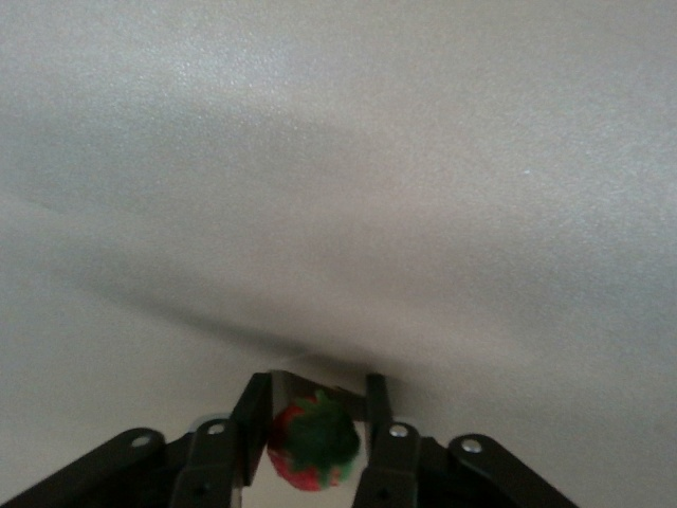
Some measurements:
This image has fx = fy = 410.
Query: So how far away from us is the spot at x=75, y=68 in this picture? A rough figure will do. Tell me briefly.
Result: Looks like 6 inches.
Query: So how far away from us is the spot at x=351, y=276 in this picture? A rough figure will do. Tell me briefly.
Result: Looks like 6 inches.
Query: So how far away from us is the spot at x=163, y=78 in this picture? A rough figure will do. Tell me briefly.
Result: Looks like 5 inches.
Query: So how far away from us is the spot at x=596, y=253 in this picture? A rough figure will do. Tell me briefly.
Result: Looks like 5 inches.
Query: So how far away from us is the spot at x=226, y=339 in this picture? A rough figure will do. Tell me briefly.
Result: Looks like 6 inches.
Query: So how far away from us is the spot at x=303, y=468 in this picture? A rough figure will do. Tell me briefly.
Result: Looks like 5 inches.
